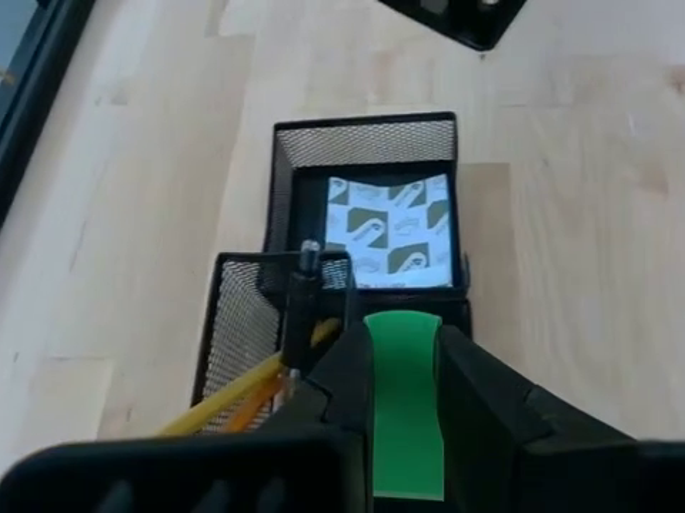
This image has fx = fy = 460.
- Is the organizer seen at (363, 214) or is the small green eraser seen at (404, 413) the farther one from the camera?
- The organizer
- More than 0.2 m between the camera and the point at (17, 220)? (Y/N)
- Y
